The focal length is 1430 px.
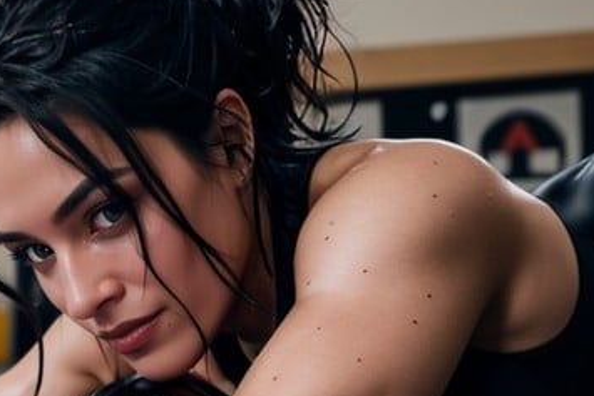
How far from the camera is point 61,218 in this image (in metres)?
1.07

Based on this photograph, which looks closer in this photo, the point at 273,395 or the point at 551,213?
the point at 273,395

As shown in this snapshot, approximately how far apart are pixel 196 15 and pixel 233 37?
0.03 metres

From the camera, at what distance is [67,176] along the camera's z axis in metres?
1.07

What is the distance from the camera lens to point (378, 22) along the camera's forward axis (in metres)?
6.30

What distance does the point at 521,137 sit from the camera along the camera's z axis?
20.2 feet

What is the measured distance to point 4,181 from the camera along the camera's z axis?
1.09 metres

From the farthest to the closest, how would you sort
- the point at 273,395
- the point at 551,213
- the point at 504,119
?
1. the point at 504,119
2. the point at 551,213
3. the point at 273,395

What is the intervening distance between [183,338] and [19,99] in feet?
0.73

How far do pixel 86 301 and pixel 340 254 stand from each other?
7.7 inches

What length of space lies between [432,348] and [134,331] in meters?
0.23

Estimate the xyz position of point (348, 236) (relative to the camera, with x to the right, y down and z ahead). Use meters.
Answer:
(0.04, 0.03, 1.07)

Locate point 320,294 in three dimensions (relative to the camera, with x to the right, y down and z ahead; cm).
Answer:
(2, 7, 106)

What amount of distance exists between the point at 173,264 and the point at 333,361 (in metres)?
0.16

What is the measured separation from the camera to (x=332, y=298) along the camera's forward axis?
1050mm

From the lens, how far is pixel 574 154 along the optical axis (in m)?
6.10

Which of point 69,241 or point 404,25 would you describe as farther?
point 404,25

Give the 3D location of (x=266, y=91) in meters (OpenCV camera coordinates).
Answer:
(-0.02, -0.09, 1.18)

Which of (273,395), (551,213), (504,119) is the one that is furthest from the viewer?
(504,119)

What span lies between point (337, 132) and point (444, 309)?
0.87 ft

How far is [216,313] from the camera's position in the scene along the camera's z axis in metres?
1.14

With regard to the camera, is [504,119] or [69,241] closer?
[69,241]

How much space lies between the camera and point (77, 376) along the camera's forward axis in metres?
1.48
